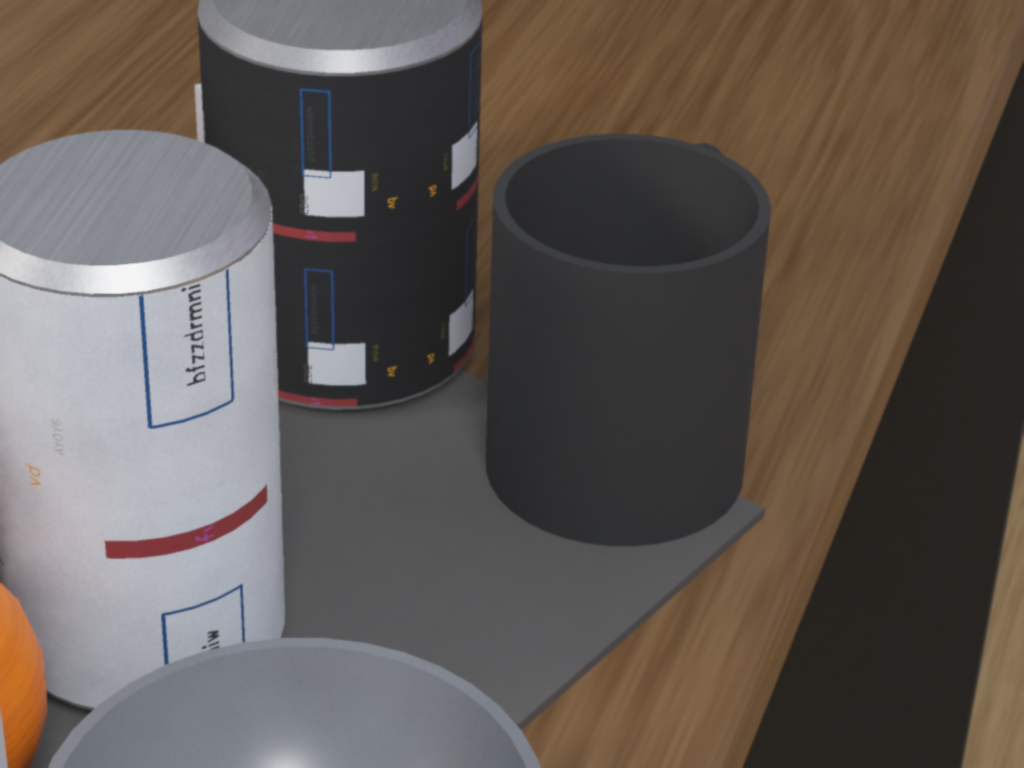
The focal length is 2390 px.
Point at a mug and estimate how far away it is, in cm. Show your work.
Pixel: (619, 344)
Edges: (619, 545), (634, 134)
Size in pixels = √((634 − 619)² + (545 − 134)²) = 411 px
Actual size ≈ 10.6 cm
Depth = focal length × actual size / size in pixels = 2390 × 10.6 / 411 = 61.6 cm
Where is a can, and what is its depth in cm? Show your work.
Pixel: (137, 405)
Edges: (127, 130), (145, 674)
Size in pixels = √((145 − 127)² + (674 − 130)²) = 544 px
Actual size ≈ 12.2 cm
Depth = focal length × actual size / size in pixels = 2390 × 12.2 / 544 = 53.6 cm
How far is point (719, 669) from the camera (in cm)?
57.8
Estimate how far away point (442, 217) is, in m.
0.631
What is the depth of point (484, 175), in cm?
77.4
